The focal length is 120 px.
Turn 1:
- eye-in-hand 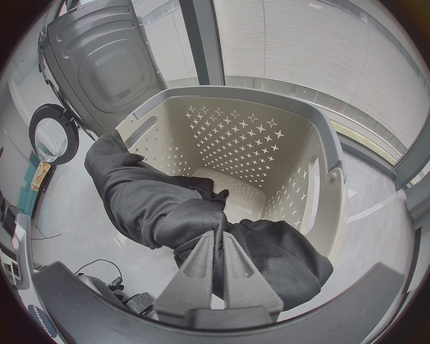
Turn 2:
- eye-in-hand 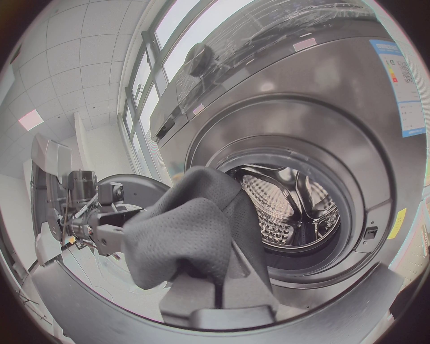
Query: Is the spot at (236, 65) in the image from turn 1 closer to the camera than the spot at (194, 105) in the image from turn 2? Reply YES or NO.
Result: NO
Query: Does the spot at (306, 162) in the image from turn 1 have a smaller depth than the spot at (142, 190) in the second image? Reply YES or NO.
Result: YES
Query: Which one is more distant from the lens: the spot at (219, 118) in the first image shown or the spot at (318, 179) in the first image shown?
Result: the spot at (219, 118) in the first image shown
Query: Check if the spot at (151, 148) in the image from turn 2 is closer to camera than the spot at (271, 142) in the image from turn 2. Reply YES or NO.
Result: NO
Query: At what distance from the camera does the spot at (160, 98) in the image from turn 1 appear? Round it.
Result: 10 in
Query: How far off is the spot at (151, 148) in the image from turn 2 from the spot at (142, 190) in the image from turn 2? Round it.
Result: 93 in
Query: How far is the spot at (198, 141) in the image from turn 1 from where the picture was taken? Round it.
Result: 15 in
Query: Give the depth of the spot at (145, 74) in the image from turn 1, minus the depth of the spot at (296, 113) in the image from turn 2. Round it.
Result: 10 in
